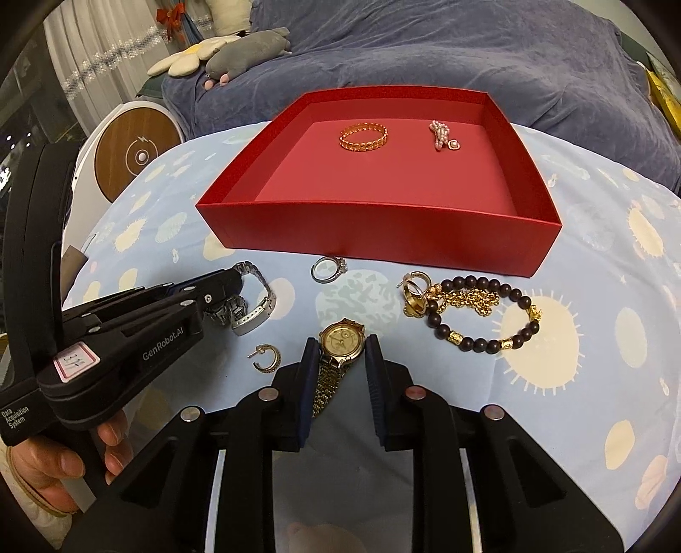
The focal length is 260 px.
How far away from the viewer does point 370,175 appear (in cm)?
22.7

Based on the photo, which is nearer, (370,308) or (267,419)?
(267,419)

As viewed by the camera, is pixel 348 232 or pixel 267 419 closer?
pixel 267 419

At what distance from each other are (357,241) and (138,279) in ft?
0.756

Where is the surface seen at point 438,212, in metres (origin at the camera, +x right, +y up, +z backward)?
(0.050, 0.033, -0.125)

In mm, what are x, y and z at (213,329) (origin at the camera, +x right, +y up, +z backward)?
(-88, -36, -166)

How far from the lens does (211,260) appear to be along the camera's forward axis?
20.4 centimetres

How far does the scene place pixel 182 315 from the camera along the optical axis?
0.096 m

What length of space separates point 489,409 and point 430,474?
33mm

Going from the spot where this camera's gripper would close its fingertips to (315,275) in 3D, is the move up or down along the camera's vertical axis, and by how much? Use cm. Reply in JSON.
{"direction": "up", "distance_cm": 3.7}

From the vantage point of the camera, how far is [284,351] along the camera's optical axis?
148mm

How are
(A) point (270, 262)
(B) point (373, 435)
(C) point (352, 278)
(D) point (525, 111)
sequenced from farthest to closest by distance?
(D) point (525, 111), (A) point (270, 262), (C) point (352, 278), (B) point (373, 435)

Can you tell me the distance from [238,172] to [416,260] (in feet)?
0.552

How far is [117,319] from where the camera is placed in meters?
0.083

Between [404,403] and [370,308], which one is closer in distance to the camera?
[404,403]

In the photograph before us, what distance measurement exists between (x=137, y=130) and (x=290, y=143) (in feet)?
3.179

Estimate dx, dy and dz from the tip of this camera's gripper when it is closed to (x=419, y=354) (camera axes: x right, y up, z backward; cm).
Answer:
(4.2, -0.5, -0.4)

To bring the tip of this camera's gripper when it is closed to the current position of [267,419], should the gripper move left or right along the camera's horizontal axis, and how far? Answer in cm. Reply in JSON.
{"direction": "left", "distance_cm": 2.3}

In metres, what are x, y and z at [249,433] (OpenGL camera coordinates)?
(-0.025, -0.043, -0.059)

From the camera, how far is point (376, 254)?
16.6 centimetres

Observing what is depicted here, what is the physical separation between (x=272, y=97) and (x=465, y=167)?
2.710ft

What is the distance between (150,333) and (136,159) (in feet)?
3.663

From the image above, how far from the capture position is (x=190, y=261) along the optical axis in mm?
210

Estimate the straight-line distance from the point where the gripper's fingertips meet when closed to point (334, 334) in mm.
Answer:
9

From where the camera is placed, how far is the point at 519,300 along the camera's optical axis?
0.134 meters

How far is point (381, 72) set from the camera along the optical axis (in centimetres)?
59.1

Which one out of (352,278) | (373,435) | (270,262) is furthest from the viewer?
(270,262)
